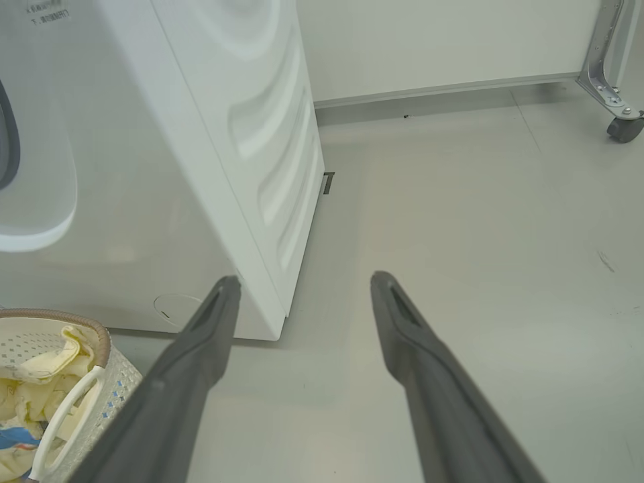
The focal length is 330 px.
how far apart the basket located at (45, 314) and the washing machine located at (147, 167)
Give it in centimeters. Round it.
32cm
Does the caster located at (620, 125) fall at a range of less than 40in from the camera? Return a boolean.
True
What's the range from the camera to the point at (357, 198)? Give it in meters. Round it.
0.70m
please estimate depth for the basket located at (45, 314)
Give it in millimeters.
422mm
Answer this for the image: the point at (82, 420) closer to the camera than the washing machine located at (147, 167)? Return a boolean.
False
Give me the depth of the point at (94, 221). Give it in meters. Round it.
0.32m
